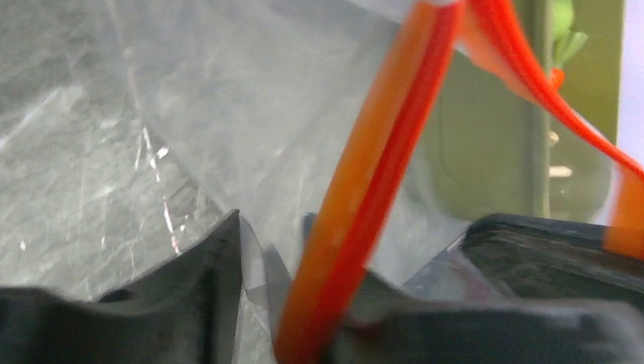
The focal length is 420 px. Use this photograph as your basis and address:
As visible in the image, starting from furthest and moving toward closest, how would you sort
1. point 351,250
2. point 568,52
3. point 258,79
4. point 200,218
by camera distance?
point 568,52 → point 258,79 → point 200,218 → point 351,250

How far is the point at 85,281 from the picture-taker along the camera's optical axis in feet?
0.880

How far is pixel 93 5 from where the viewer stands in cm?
25.2

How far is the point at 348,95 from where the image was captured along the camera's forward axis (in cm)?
43.6

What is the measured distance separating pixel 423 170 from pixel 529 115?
13.9cm

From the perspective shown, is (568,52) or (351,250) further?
(568,52)

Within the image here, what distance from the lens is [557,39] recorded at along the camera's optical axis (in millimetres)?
542

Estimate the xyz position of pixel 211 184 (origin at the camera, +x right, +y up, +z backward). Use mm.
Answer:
(-88, -2, -329)

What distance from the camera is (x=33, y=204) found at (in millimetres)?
241

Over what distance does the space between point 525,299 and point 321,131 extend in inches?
12.29

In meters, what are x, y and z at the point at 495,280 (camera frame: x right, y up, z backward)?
(0.048, -0.027, -0.120)

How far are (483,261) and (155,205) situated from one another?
0.243 meters

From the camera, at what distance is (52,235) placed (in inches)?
9.87

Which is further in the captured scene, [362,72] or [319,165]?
[362,72]

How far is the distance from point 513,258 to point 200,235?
259 millimetres

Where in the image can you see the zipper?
[386,147]

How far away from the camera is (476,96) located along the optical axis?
418 millimetres

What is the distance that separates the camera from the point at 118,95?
269 mm
